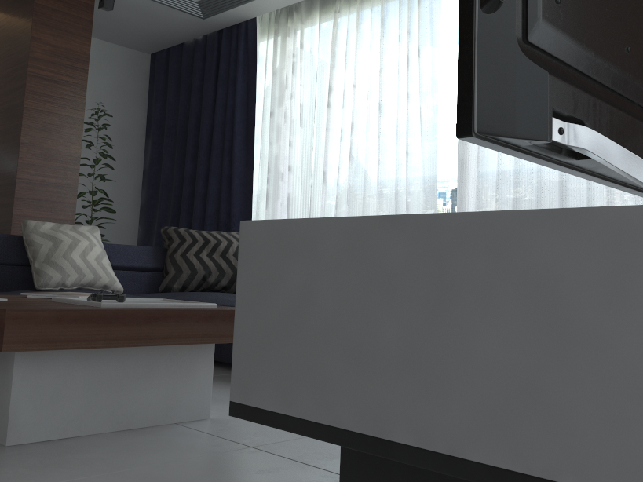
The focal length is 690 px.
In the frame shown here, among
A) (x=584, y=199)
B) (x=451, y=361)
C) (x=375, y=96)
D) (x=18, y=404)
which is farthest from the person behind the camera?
(x=375, y=96)

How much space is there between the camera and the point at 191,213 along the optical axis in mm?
6045

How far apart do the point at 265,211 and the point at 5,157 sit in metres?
1.92

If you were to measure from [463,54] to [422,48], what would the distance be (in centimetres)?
400

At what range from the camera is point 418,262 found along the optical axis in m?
0.58

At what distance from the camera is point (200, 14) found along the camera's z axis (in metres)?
5.53

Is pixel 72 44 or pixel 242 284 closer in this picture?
pixel 242 284

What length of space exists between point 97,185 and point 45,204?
1.44 m

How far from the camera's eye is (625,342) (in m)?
0.46

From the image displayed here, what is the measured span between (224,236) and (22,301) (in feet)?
8.14

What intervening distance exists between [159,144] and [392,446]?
6.18 meters

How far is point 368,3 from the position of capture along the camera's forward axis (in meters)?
4.88

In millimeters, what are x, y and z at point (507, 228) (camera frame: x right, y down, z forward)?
(140, -9, 525)

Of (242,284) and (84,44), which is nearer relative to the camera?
(242,284)

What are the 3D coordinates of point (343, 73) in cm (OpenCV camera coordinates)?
(16, -123, 503)

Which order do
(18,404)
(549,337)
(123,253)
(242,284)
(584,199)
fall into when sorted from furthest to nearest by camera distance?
(123,253) > (584,199) > (18,404) > (242,284) > (549,337)

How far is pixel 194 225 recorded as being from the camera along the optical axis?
5888mm

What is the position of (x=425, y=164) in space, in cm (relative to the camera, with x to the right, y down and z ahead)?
(66, -49, 442)

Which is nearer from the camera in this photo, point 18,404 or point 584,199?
point 18,404

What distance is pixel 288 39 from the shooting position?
5395mm

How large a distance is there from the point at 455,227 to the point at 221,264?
12.7 feet

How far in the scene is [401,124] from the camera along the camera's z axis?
15.0 feet

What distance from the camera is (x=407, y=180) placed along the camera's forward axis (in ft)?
14.6
